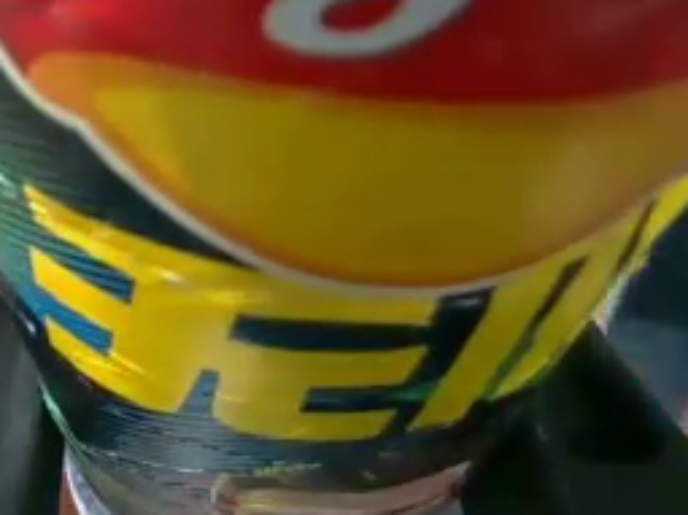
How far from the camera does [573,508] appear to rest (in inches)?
3.16

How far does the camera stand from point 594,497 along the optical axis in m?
0.082

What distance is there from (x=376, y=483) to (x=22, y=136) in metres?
0.048

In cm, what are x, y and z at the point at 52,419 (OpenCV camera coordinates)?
(-2.9, 1.6, 8.4)

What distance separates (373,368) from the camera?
65 millimetres

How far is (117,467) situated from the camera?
3.26 inches

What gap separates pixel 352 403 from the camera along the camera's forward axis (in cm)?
6.9

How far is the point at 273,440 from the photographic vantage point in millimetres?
73

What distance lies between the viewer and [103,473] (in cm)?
8.6

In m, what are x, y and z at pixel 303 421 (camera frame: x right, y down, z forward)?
(-0.003, 0.013, 0.070)

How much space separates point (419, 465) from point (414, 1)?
1.96 inches

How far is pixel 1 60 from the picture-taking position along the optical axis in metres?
0.045

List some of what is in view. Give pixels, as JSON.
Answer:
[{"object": "chips can", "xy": [395, 144]}]
